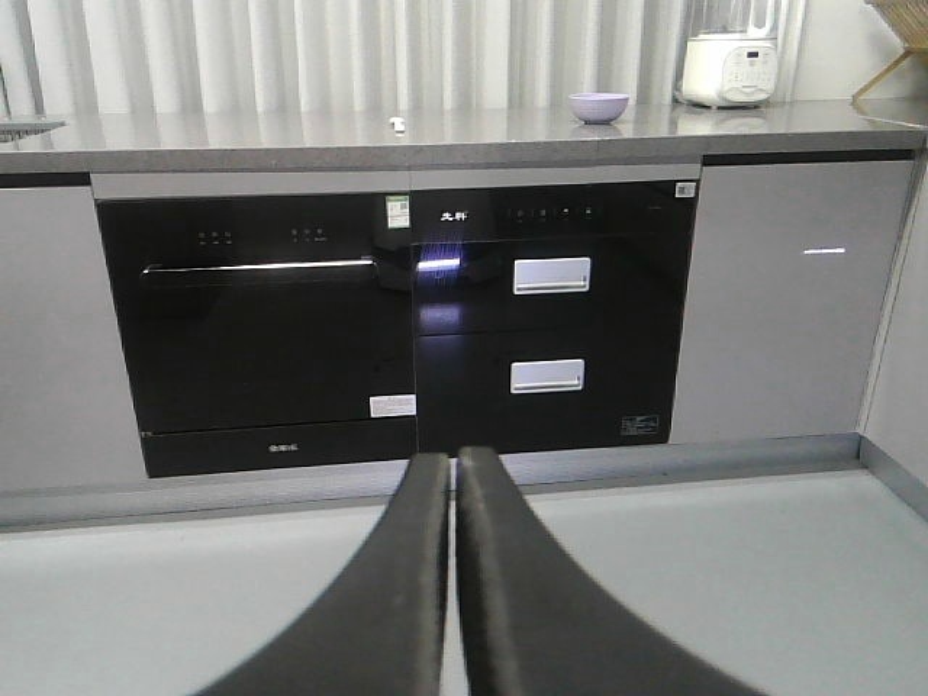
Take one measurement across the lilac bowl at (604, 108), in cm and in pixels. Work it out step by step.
True size ≈ 11.5 cm
Edge pixels: (572, 108), (625, 108)
Size in pixels = 625 − 572 = 53 px
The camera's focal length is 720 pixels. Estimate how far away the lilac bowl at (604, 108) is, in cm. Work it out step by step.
Distance = focal length × true size ÷ size in pixels = 720 × 11.5 ÷ 53 = 156.2 cm
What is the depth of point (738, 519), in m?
1.598
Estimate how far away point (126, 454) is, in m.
1.547
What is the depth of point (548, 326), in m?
1.553
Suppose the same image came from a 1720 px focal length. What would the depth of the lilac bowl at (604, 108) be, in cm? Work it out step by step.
Distance = focal length × true size ÷ size in pixels = 1720 × 11.5 ÷ 53 = 373.2 cm
